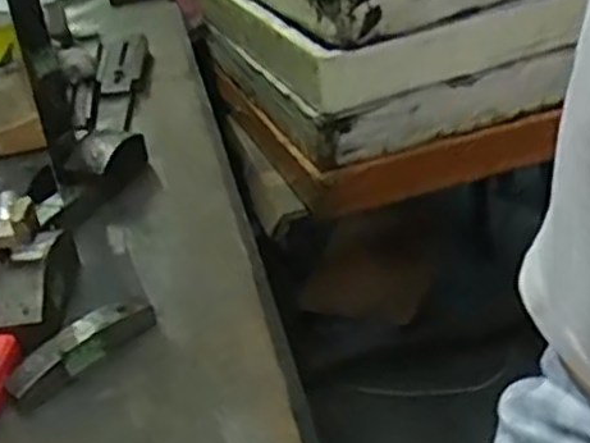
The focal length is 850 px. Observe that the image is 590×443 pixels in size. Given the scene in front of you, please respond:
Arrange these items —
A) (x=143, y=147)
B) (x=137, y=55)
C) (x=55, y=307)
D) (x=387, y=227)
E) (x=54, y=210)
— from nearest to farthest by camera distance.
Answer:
(x=55, y=307)
(x=54, y=210)
(x=143, y=147)
(x=137, y=55)
(x=387, y=227)

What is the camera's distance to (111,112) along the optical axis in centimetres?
109.7

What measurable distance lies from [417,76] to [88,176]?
22.06 inches

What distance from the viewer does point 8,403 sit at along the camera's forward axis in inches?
24.96

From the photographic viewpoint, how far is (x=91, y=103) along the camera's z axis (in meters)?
1.127

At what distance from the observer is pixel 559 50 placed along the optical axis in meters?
1.334

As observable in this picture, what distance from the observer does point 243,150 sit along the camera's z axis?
1.513m

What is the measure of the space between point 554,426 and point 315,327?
1377mm

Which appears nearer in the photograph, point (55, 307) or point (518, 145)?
point (55, 307)

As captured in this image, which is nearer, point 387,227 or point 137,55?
point 137,55

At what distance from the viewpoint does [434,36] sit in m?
1.253

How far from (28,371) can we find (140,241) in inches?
9.74

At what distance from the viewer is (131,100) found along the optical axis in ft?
3.734

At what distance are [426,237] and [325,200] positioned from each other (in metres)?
0.510

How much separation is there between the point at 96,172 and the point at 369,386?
3.294ft

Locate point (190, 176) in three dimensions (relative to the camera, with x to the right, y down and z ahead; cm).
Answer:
(-12.2, -5.1, 97.6)

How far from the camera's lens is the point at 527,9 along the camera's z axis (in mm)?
1298

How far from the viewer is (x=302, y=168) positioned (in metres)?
1.337

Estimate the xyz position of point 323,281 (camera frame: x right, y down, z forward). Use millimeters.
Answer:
(50, 114, 1599)

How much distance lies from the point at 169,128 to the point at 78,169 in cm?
19.4

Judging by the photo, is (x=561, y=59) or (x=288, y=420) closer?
(x=288, y=420)

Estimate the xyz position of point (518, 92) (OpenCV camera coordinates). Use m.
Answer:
(0.338, -0.193, 1.344)

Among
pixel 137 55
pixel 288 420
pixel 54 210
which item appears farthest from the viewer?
pixel 137 55
